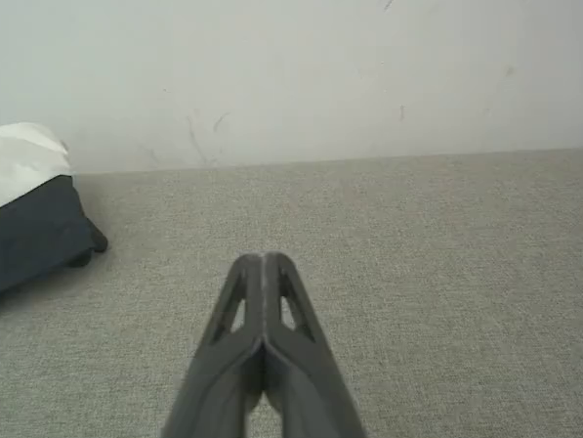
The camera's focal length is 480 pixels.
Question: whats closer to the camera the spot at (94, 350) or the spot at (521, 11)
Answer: spot at (94, 350)

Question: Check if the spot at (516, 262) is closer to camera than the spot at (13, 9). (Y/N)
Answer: Y

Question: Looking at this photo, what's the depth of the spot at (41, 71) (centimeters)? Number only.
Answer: 54.4

